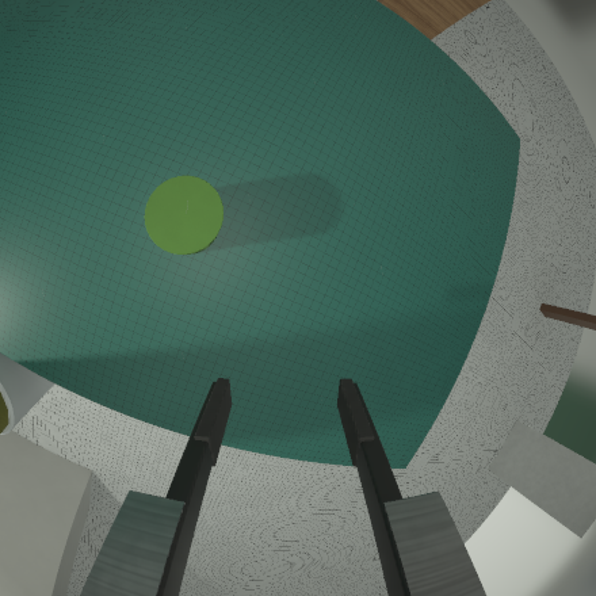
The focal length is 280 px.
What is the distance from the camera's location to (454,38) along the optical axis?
1.131m

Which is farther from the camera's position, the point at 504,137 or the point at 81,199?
the point at 504,137

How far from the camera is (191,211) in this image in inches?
6.49

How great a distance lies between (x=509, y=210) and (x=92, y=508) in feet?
6.423

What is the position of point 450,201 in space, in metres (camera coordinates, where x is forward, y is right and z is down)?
(0.303, 0.192, -0.121)

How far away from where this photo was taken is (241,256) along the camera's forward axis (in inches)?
9.34

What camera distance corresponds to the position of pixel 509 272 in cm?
149.9

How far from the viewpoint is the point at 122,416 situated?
0.902 metres

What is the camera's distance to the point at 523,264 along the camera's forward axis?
155.6 cm

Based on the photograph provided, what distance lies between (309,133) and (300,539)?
201.5 centimetres

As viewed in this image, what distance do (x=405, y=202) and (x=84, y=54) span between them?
0.387m

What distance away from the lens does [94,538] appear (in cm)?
89.7

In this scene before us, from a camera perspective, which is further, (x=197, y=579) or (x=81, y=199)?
(x=197, y=579)

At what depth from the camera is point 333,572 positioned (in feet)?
5.105

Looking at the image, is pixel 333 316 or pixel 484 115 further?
pixel 484 115

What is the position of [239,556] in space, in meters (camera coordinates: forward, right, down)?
(1.211, -0.346, 1.631)

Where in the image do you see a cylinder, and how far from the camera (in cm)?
(184,216), 16.4 cm

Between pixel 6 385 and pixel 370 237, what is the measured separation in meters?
0.413
